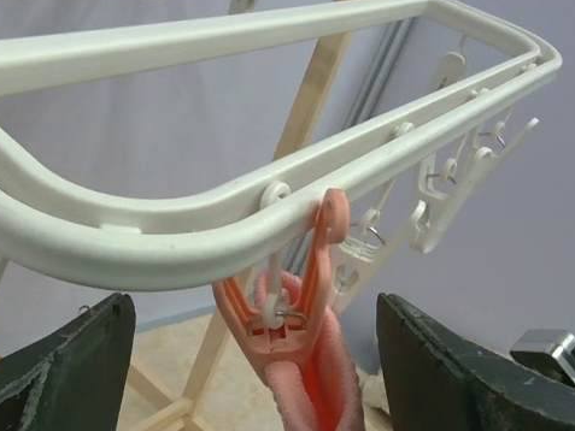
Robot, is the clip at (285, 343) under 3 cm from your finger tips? Yes
